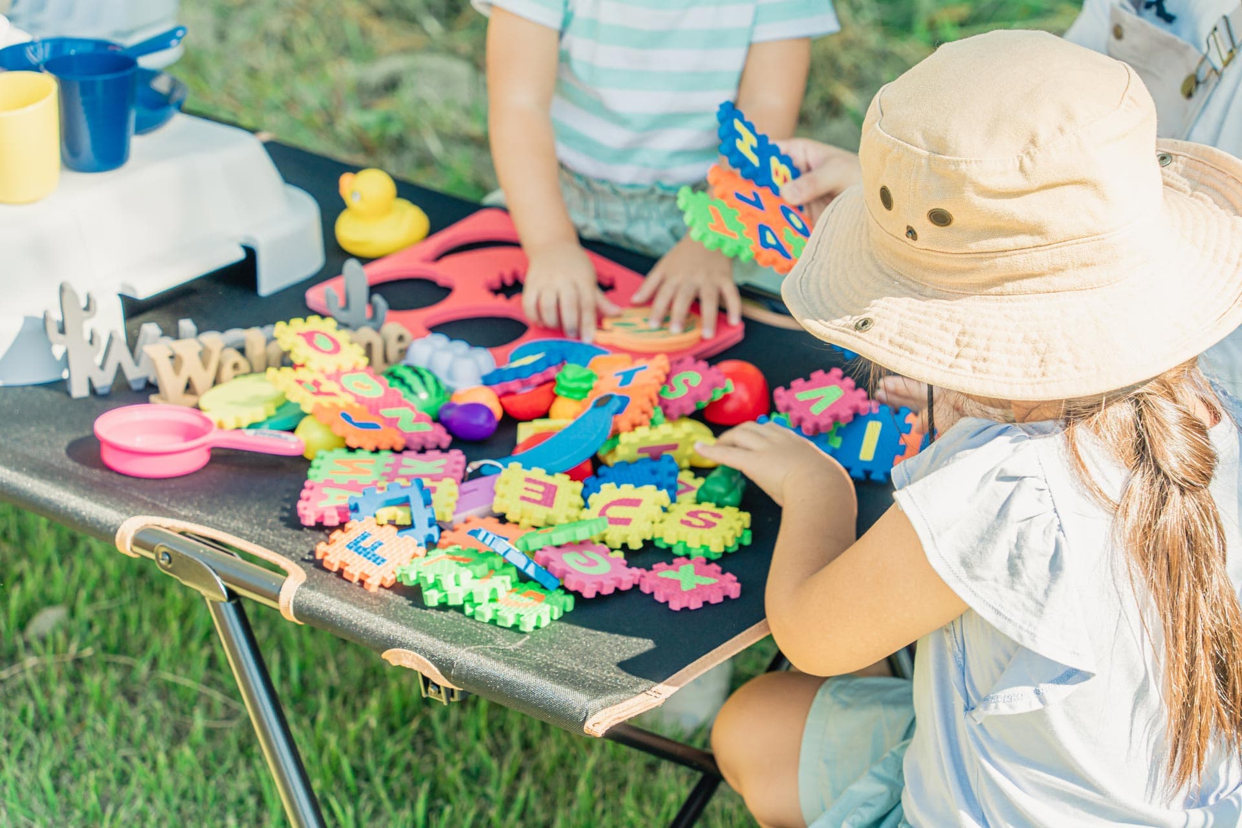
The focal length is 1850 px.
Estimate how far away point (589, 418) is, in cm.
117.9
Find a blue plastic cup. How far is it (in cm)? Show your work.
Position in the image: (96, 108)
Endpoints: (94, 52), (96, 171)
Apparent span = √((96 − 94)² + (171 − 52)²) = 119 px
Physical span ≈ 8.4 cm
Distance from the camera = focal length × physical span ÷ apparent span = 1850 × 8.4 ÷ 119 = 130.6 cm
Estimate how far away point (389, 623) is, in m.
1.055
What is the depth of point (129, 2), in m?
1.438
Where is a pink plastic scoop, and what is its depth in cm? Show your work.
Position in the image: (174, 441)
Endpoints: (94, 433), (303, 446)
Apparent span = √((303 − 94)² + (446 − 433)²) = 209 px
Physical span ≈ 13.3 cm
Distance from the camera = focal length × physical span ÷ apparent span = 1850 × 13.3 ÷ 209 = 117.7 cm
